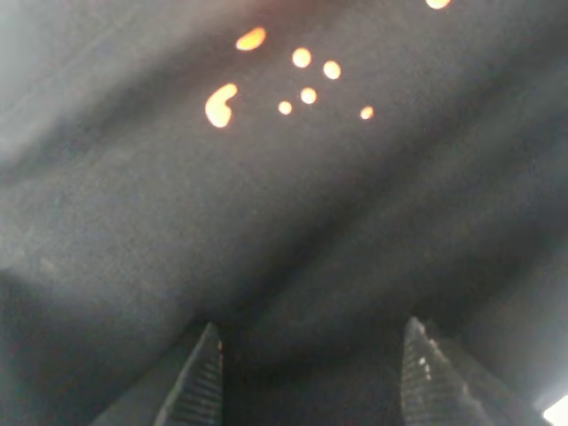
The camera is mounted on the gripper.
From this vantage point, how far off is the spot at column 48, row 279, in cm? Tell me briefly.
Close to 12.1 centimeters.
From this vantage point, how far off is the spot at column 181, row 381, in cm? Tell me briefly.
Close to 9.5 centimeters.
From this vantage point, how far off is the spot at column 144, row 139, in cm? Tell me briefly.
Close to 12.0 centimeters.
